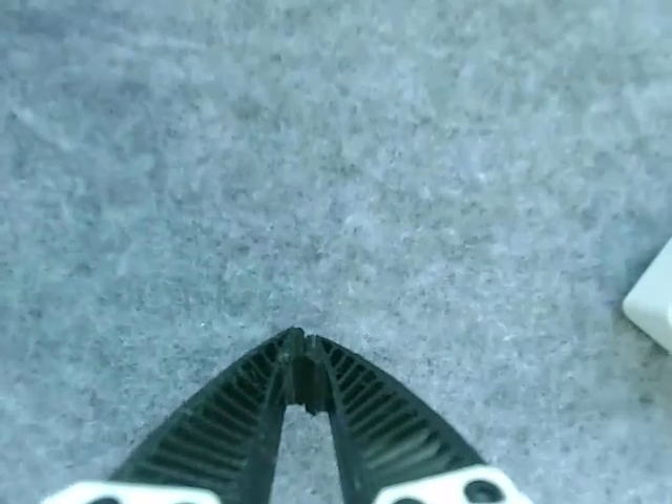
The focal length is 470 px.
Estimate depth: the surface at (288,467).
13.3 centimeters
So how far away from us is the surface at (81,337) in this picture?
13.4 centimeters
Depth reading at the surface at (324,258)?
13.5 centimeters
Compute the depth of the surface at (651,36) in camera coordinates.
13.8 centimeters
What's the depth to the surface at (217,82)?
13.8 centimeters
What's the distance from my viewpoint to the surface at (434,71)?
13.8 centimeters
